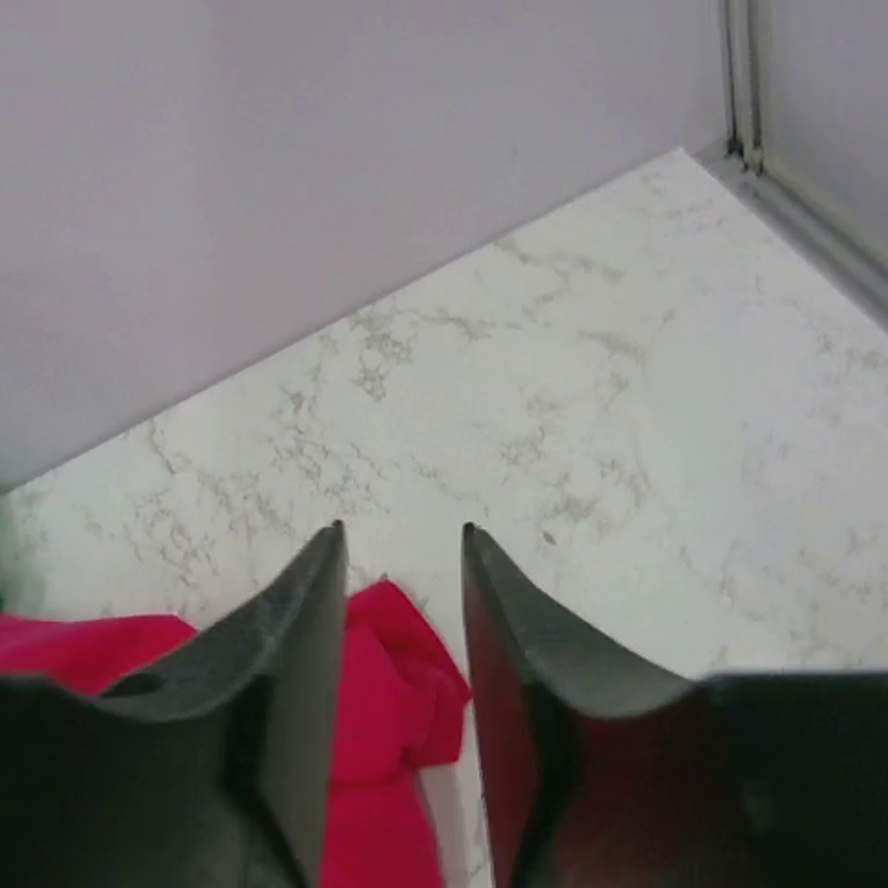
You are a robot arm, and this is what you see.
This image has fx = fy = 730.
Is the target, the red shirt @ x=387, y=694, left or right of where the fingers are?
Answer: Left
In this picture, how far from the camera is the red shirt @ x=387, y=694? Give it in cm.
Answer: Approx. 46.0 cm
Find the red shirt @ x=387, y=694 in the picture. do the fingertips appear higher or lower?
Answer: Higher
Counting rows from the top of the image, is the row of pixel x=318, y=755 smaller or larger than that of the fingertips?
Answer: Larger
